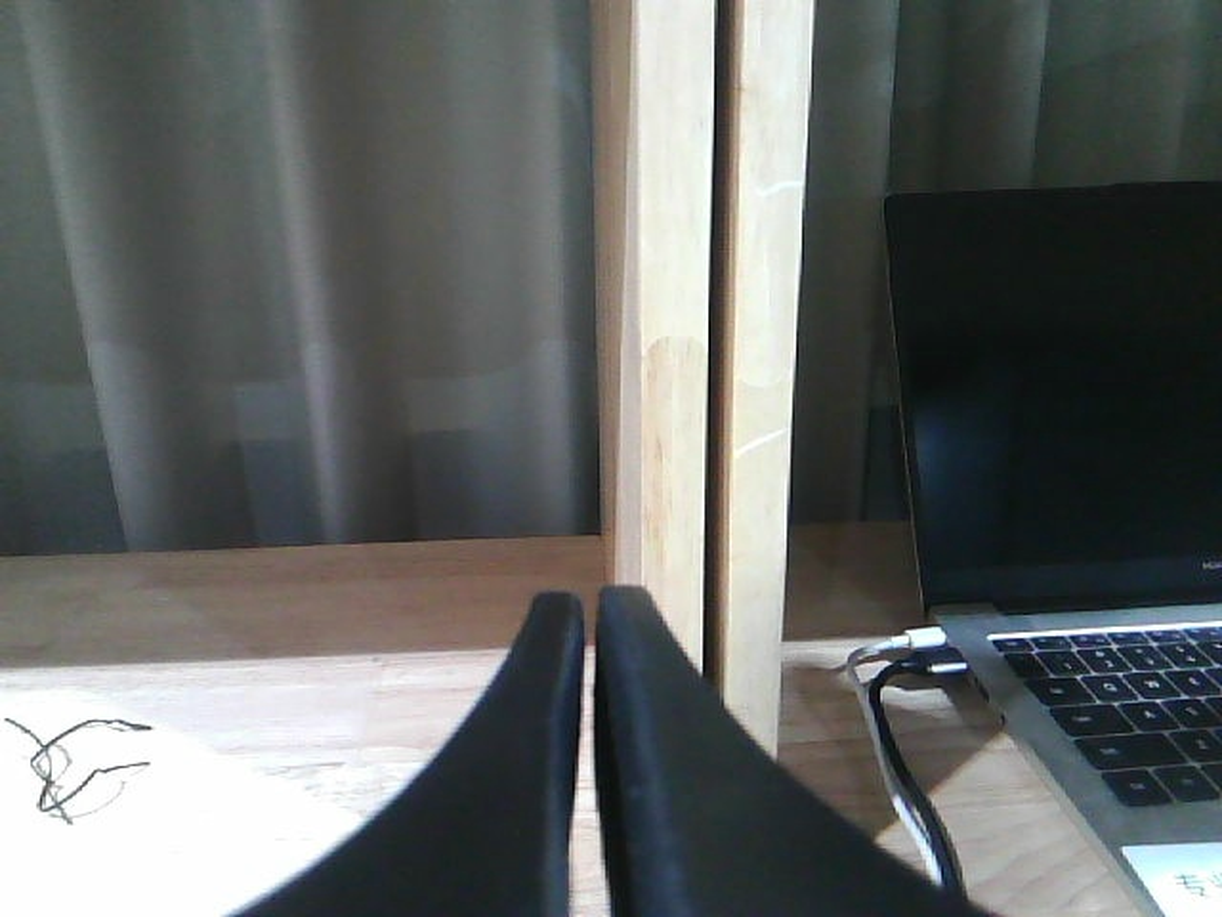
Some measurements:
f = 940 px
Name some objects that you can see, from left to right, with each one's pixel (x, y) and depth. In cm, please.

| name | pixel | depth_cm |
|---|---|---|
| black thin wire | [52, 799] | 37.5 |
| gray curtain | [273, 272] | 60.3 |
| wooden post | [653, 60] | 22.2 |
| wooden post | [764, 104] | 23.0 |
| gray curtain | [907, 94] | 58.8 |
| silver laptop | [1058, 352] | 48.8 |

